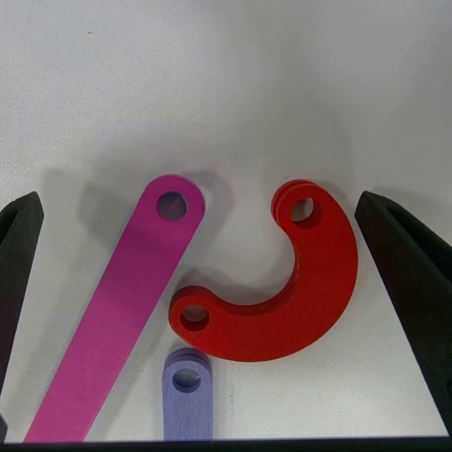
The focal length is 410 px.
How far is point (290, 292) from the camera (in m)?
0.14
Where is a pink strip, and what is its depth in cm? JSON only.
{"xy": [154, 239], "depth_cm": 12.8}
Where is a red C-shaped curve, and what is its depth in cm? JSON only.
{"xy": [260, 331], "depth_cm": 13.8}
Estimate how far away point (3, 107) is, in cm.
13.3
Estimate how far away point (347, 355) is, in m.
0.15
